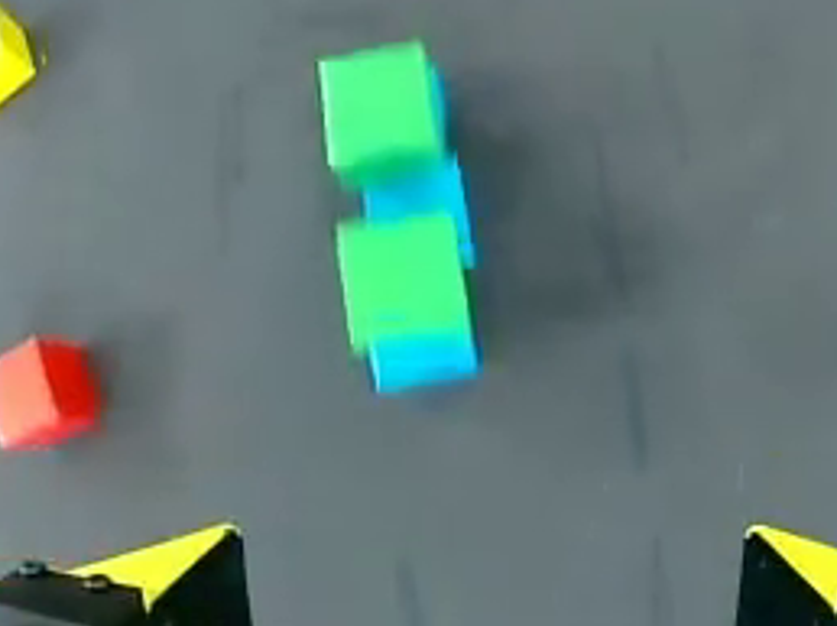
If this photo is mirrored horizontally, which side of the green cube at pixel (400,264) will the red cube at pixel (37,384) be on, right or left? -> Right.
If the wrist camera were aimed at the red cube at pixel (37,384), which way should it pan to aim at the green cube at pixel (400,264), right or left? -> Right.
